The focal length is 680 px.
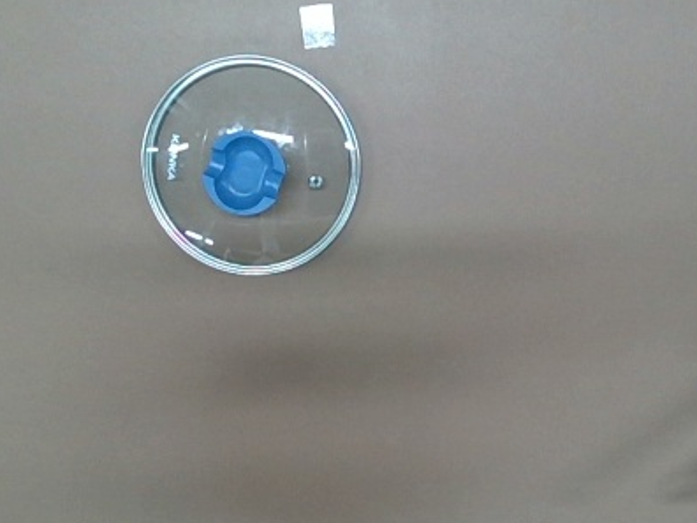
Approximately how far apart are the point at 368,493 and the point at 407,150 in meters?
0.31

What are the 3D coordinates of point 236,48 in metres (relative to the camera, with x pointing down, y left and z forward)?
(-0.163, 0.085, 0.529)

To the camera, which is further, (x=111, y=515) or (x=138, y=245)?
(x=111, y=515)

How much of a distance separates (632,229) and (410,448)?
0.876ft

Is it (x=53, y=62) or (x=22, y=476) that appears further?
(x=22, y=476)

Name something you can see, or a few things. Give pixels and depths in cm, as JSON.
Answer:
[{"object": "pale square tag", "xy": [317, 23], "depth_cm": 52.5}]

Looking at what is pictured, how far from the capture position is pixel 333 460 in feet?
1.98

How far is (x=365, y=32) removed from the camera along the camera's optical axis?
52.7 cm

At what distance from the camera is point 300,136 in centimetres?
54.0

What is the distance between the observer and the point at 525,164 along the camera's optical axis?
1.801 ft

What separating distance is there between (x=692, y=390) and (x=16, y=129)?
60.8cm

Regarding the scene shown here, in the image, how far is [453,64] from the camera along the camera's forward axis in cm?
53.2

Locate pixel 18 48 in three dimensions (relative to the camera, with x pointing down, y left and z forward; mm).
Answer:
(-163, 252, 528)

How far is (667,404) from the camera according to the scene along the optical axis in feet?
1.95

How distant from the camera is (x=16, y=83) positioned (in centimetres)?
53.4

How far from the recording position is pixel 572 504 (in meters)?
0.62

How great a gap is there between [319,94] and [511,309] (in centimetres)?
23.7
